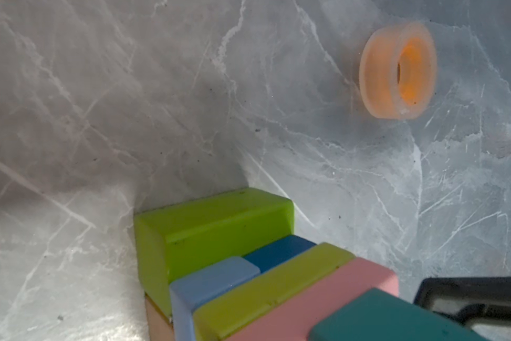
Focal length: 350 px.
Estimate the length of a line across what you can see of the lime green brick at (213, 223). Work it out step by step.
Physical size ≈ 6.3 cm
Endpoints: (138, 275), (262, 190)
Size in the image = √((262 − 138)² + (275 − 190)²) = 150 px
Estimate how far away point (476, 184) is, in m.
0.312
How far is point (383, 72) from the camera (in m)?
0.197
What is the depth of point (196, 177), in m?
0.157
